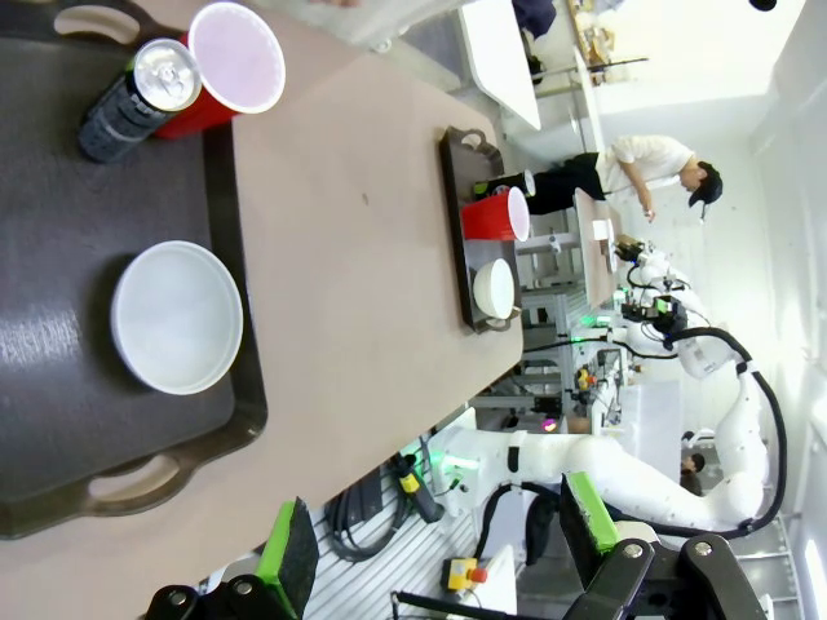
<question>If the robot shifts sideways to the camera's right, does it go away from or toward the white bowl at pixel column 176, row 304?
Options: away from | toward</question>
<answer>away from</answer>
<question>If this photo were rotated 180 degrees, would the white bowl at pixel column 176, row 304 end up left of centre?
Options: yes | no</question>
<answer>no</answer>
